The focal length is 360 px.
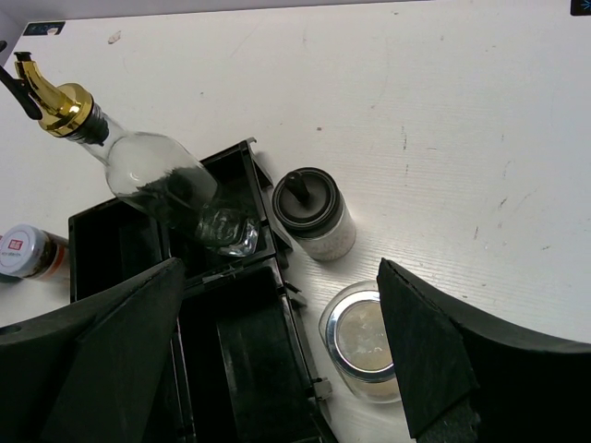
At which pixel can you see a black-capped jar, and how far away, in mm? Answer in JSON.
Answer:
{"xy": [314, 212], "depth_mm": 317}

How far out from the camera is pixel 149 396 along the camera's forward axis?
0.116m

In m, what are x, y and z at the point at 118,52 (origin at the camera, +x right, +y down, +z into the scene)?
(-0.323, -0.318, 0.650)

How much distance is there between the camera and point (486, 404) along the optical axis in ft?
0.214

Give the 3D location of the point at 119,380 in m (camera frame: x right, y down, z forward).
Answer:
(-0.048, 0.042, 0.097)

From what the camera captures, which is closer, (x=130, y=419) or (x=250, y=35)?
(x=130, y=419)

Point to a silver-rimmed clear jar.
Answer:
[369, 341]

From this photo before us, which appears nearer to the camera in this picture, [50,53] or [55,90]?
[55,90]

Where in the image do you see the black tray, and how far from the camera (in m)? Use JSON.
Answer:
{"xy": [118, 209], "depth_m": 0.478}

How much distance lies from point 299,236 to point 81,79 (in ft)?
1.904

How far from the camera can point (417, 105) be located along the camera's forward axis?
0.447 metres

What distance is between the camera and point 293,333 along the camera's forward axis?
1.039 ft

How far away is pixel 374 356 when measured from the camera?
10.54 inches

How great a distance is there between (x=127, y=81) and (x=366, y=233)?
0.492m

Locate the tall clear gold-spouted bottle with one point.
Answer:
(155, 170)

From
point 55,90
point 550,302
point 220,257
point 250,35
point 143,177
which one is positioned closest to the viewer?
point 55,90

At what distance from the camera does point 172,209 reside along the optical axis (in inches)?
11.70

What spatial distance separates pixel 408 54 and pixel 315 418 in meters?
0.446

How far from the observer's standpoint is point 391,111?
0.454 meters

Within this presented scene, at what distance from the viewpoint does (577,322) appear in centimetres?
32.7

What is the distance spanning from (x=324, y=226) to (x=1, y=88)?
78.2 cm
